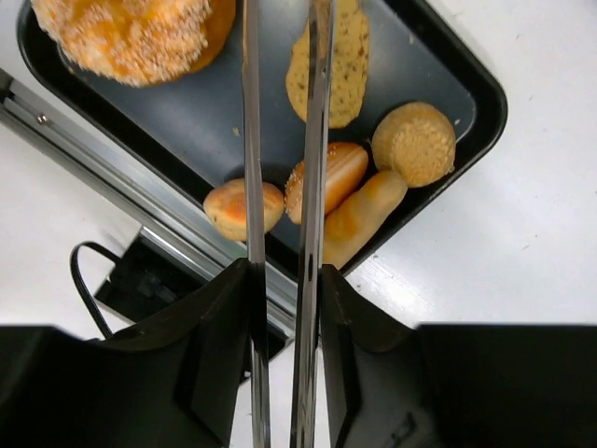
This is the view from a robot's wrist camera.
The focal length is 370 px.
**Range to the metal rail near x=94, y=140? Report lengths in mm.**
It's about 342 mm away.

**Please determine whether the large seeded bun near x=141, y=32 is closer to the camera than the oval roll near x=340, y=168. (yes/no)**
yes

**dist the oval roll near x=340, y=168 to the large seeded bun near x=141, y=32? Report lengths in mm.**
It comes to 161 mm.

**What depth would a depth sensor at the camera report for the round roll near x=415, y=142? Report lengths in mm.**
Estimated at 275 mm.

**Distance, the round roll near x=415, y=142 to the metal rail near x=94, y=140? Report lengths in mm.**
That's roughly 288 mm.

